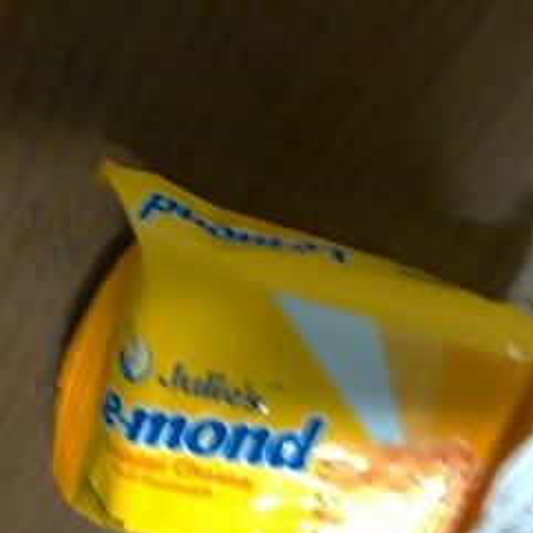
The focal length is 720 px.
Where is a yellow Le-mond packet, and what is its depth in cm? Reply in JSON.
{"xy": [304, 394], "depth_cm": 9.8}
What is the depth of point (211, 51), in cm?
10.7
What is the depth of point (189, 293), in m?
0.095
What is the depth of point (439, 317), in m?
0.096
